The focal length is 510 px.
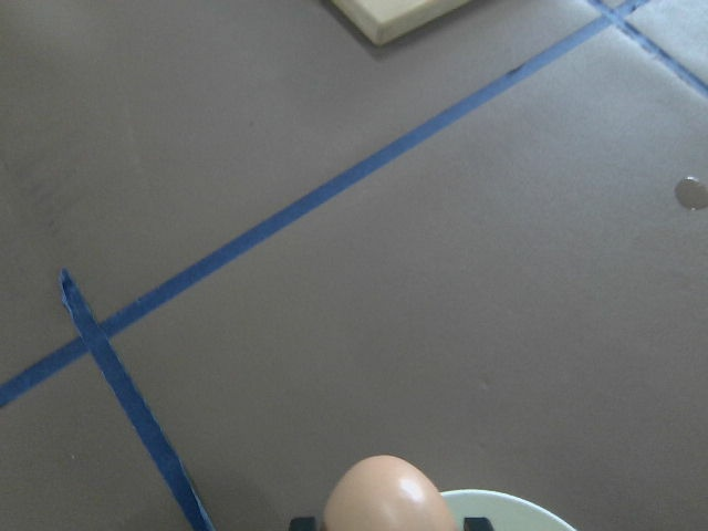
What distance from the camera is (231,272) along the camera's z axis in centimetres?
27.1

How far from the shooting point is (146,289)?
0.264 meters

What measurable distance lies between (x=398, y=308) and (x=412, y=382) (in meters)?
0.039

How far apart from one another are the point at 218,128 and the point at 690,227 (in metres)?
0.285

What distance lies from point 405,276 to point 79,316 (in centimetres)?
16.7

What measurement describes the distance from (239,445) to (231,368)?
3.6cm

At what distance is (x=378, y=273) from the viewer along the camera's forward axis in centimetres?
27.6

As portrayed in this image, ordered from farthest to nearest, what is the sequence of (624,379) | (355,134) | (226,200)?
(355,134), (226,200), (624,379)

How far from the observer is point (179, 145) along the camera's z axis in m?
0.302

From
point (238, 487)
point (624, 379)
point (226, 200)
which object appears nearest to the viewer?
point (238, 487)

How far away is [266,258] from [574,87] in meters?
0.234

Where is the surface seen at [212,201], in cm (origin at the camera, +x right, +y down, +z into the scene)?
(-7.9, -3.7, 28.8)

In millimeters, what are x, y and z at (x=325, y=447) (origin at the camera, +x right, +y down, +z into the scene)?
(-13, 83, 238)

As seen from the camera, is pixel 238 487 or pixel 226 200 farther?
pixel 226 200

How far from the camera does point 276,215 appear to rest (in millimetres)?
287

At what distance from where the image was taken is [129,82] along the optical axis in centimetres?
31.9

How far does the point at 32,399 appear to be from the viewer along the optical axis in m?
0.238

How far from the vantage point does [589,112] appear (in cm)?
33.3

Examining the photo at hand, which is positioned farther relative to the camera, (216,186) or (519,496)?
(216,186)

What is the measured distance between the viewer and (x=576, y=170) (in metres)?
0.313

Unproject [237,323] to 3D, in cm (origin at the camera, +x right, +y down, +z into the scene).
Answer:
(-5.9, 2.8, 26.0)

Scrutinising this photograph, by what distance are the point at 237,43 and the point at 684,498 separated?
0.358 meters
